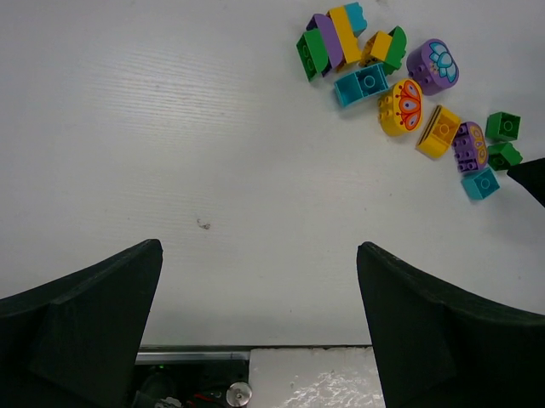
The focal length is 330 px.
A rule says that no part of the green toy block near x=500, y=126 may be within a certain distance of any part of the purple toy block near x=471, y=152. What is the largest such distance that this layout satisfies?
~3 centimeters.
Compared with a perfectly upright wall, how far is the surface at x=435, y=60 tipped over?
~89 deg.
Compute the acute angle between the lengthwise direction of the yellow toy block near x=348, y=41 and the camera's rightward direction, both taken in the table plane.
~79 deg.
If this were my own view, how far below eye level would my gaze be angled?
~79 deg.
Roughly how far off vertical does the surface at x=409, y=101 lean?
~89 deg.
